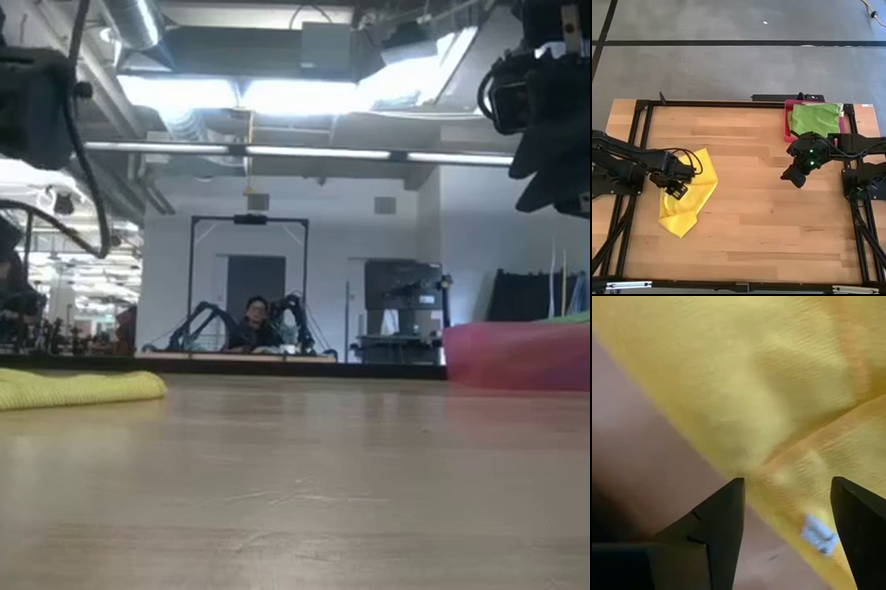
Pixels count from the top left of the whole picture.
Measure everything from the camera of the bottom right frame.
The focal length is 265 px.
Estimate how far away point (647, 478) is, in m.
0.141
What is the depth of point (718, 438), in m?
0.124
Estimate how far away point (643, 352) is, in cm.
11.0
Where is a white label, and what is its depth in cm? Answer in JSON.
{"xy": [818, 533], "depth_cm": 13.3}
